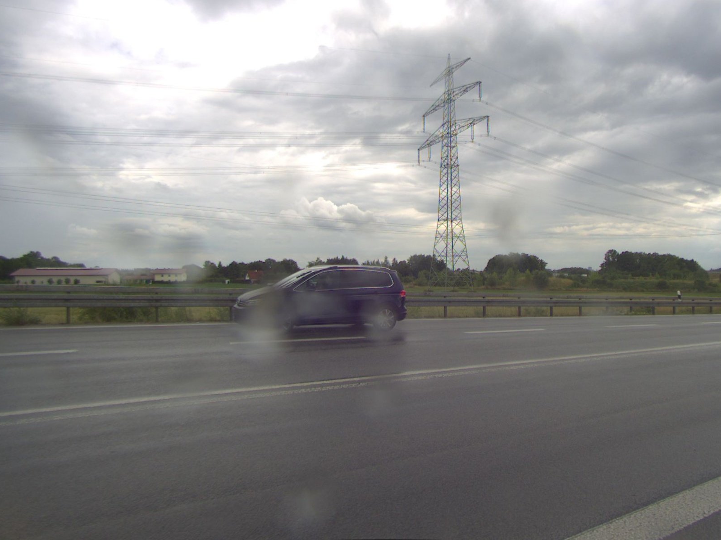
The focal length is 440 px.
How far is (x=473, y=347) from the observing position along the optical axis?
28.3ft

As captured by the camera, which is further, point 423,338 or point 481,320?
point 481,320

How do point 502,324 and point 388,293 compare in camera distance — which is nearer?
point 388,293

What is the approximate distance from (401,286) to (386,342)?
2789mm

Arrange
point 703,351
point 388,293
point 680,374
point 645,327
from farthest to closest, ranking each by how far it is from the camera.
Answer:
1. point 645,327
2. point 388,293
3. point 703,351
4. point 680,374

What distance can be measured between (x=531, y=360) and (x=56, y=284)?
37.9 ft

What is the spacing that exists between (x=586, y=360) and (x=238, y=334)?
22.7 ft

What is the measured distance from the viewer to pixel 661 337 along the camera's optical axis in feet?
34.5

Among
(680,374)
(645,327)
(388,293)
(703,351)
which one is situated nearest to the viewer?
(680,374)

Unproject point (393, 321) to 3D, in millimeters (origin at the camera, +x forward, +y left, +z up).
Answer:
(12587, -947, -1404)

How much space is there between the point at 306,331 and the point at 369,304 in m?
1.85

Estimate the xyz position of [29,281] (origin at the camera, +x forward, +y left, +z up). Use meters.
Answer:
(11.51, 8.13, -0.29)

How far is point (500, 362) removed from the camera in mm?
7149

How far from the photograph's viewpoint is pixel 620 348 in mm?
8818

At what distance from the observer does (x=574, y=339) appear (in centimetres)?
1001

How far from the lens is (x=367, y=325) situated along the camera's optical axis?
1160 cm

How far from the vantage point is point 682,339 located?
33.0ft

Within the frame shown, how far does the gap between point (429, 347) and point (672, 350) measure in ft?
16.7

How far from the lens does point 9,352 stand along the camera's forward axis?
7.56 metres

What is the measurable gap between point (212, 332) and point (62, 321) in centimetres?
460

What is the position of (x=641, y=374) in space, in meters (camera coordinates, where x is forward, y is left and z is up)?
(6.36, -4.21, -1.51)

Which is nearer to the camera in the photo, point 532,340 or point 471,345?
point 471,345

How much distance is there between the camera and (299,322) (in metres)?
12.1
